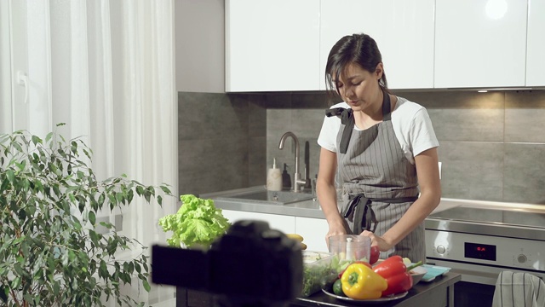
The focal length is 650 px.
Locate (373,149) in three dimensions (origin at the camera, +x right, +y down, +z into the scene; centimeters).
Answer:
(34, -1, 221)

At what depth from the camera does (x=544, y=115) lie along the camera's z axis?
10.5 ft

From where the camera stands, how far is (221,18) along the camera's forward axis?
151 inches

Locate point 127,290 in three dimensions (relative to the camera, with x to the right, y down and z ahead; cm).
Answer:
(-71, 67, 320)

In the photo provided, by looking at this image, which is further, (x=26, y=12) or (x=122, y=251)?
(x=122, y=251)

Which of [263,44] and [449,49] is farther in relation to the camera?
[263,44]

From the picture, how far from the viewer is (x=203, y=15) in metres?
3.69

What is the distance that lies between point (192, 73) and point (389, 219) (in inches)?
68.5

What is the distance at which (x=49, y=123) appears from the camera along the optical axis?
278 centimetres

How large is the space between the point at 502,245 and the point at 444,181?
81 centimetres

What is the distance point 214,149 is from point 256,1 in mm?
880

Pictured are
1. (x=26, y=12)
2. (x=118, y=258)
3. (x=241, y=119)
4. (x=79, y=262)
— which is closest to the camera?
(x=79, y=262)

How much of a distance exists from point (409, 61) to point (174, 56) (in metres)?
1.20

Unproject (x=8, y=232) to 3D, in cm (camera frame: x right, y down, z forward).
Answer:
(-85, 25, 209)

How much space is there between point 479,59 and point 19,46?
2.02 meters

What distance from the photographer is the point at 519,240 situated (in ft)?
8.87

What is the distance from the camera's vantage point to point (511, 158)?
332cm

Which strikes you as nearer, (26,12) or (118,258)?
(26,12)

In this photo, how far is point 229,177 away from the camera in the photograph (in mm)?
3930

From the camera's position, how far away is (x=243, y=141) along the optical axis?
4.03m

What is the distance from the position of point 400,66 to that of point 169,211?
139 cm

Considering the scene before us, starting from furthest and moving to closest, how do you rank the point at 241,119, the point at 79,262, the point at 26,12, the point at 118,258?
1. the point at 241,119
2. the point at 118,258
3. the point at 26,12
4. the point at 79,262

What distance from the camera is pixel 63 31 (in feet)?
9.36
